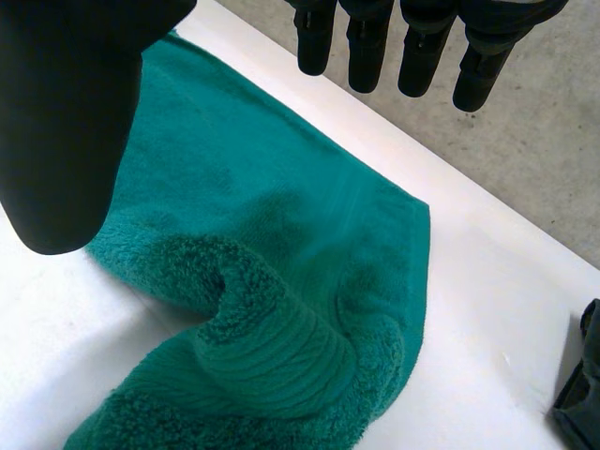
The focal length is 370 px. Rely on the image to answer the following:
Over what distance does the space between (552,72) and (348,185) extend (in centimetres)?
36.9

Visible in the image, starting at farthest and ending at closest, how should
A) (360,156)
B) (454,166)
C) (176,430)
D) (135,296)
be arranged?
1. (454,166)
2. (360,156)
3. (135,296)
4. (176,430)

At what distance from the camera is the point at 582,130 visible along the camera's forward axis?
1.624 feet

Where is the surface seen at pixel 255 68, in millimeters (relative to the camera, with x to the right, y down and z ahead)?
(-58, -216, 519)

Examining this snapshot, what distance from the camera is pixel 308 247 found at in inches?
10.01

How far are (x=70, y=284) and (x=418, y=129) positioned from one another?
1.868 feet

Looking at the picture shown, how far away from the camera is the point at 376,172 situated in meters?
0.41

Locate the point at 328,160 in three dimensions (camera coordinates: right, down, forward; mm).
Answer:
(32, -61, 370)

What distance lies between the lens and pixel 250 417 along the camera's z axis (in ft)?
0.42

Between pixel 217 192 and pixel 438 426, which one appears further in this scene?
pixel 217 192

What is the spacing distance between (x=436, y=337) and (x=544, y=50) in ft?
1.50

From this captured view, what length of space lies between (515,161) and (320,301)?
1.565ft

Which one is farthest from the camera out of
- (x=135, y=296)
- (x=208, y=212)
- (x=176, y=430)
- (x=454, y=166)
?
(x=454, y=166)

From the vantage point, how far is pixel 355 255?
26.9 cm

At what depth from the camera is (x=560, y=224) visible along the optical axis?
54.0cm

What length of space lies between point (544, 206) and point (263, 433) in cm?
57.2

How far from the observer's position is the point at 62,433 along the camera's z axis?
5.00 inches

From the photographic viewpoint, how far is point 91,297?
165 mm

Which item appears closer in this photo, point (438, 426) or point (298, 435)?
point (298, 435)

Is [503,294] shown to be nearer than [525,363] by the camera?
No

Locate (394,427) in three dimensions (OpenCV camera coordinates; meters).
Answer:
(0.050, 0.105, 0.188)

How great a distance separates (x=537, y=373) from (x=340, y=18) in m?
0.59

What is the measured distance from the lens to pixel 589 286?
1.493 ft
